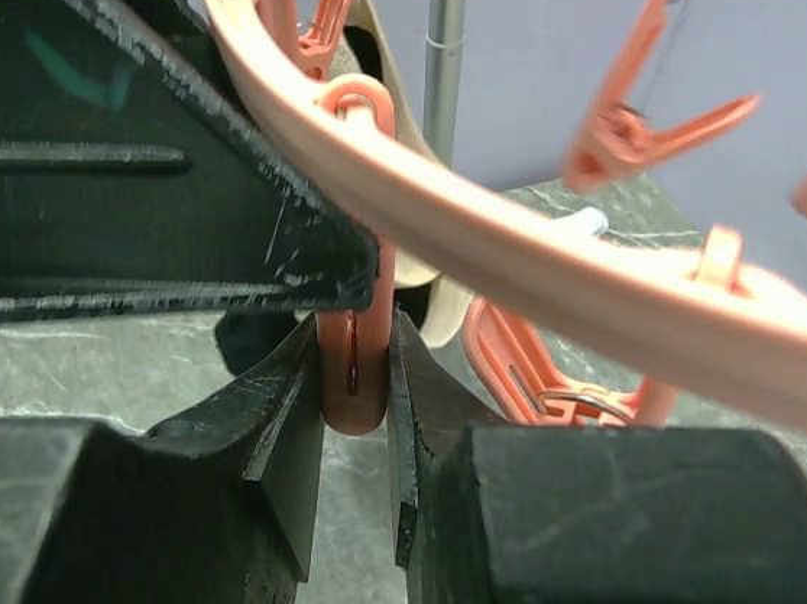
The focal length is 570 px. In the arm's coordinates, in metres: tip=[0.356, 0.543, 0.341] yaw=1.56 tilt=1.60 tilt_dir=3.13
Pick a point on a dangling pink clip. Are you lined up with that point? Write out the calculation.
Dangling pink clip: at (353, 351)
Going straight down, the gripper lands at: (356, 324)
Offset right in the picture ≈ 0.002 m
Offset up in the picture ≈ -0.024 m
Picture right, in the arm's axes = (cos(yaw), sin(yaw)) = (cos(1.56), sin(1.56)) = (0.011, 1.000)
Picture up, in the arm's axes = (-sin(yaw), cos(yaw)) = (-1.000, 0.011)
Move = offset right × picture right + offset up × picture up = 0.002 × (0.011, 1.000) + (-0.024) × (-1.000, 0.011) = (0.024, 0.002) m
Goal = tip + move = (0.356, 0.543) + (0.024, 0.002) = (0.380, 0.545) m
Length of the move = √(0.024² + 0.002²) = 0.024 m
Lined up (within 0.02 m)? 0.024 ≥ 0.02, so no
